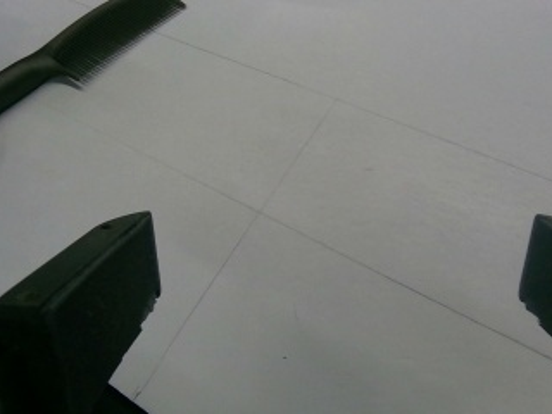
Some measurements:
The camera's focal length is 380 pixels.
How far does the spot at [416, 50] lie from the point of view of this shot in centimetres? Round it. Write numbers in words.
Twenty-five centimetres.

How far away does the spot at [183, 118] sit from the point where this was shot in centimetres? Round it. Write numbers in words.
Twenty-five centimetres.

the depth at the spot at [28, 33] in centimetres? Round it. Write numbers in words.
Thirty-one centimetres.

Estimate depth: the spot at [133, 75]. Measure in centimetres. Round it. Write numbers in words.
Twenty-seven centimetres.

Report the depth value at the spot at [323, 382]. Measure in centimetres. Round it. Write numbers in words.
Seventeen centimetres.

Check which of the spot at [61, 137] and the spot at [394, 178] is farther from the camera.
The spot at [61, 137].

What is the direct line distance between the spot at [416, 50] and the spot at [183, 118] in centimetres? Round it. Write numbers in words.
Sixteen centimetres.

